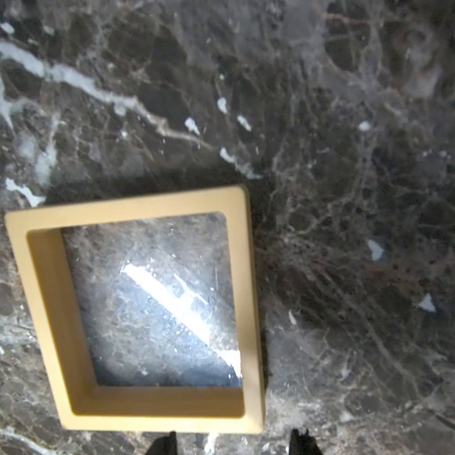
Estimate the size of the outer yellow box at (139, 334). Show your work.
True size ≈ 8.8 cm
Endpoints: (125, 199), (150, 430)
Size in pixels = √((150 - 125)² + (430 - 199)²) = 232 px
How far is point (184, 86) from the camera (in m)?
0.110
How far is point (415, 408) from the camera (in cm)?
13.0
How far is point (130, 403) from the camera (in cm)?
13.6
